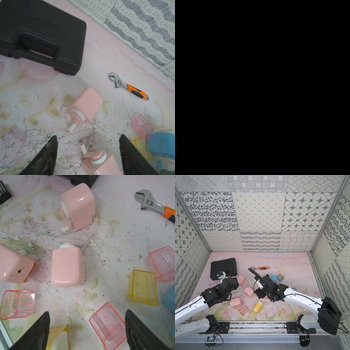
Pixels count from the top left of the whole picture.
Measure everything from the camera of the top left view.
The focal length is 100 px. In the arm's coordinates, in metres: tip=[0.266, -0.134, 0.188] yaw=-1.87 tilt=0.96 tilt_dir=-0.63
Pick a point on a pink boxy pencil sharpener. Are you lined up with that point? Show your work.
Pink boxy pencil sharpener: at (102, 163)
Where the gripper would land if it went straight down: (58, 135)
Gap right in the picture ~ 0.078 m
Gap up in the picture ~ -0.046 m
Picture right, in the arm's axes = (cos(yaw), sin(yaw)) = (cos(-1.87), sin(-1.87)) = (-0.295, -0.956)
Picture up, in the arm's axes = (-sin(yaw), cos(yaw)) = (0.956, -0.295)
Move = gap right * picture right + gap up * picture up = 0.078 * (-0.295, -0.956) + (-0.046) * (0.956, -0.295) = (-0.067, -0.061) m
Goal = tip + move = (0.266, -0.134) + (-0.067, -0.061) = (0.199, -0.195) m
Distance to move = sqrt((-0.067)**2 + (-0.061)**2) = 0.091 m
Lined up (within 0.02 m)? 0.091 >= 0.02, so no
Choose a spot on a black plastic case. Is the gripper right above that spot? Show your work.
Black plastic case: at (32, 30)
Where the gripper would land if it went straight down: (58, 135)
Gap right in the picture ~ -0.101 m
Gap up in the picture ~ 0.227 m
Picture right, in the arm's axes = (cos(yaw), sin(yaw)) = (cos(-1.87), sin(-1.87)) = (-0.295, -0.956)
Picture up, in the arm's axes = (-sin(yaw), cos(yaw)) = (0.956, -0.295)
Move = gap right * picture right + gap up * picture up = -0.101 * (-0.295, -0.956) + 0.227 * (0.956, -0.295) = (0.247, 0.030) m
Goal = tip + move = (0.266, -0.134) + (0.247, 0.030) = (0.513, -0.104) m
Distance to move = sqrt(0.247**2 + 0.030**2) = 0.249 m
Lined up (within 0.02 m)? 0.249 >= 0.02, so no
